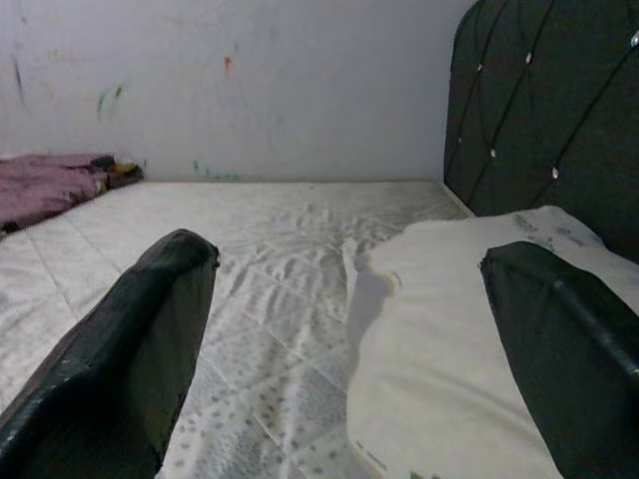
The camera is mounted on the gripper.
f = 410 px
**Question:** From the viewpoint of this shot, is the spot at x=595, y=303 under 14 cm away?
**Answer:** yes

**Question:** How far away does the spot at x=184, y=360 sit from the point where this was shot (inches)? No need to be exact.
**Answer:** 3 in

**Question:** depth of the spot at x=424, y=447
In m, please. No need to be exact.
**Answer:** 0.24 m

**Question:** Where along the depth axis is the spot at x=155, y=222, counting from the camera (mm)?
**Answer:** 1026 mm

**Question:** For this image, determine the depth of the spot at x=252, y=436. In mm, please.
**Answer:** 398 mm

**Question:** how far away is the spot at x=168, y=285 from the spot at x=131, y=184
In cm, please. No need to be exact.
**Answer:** 150 cm

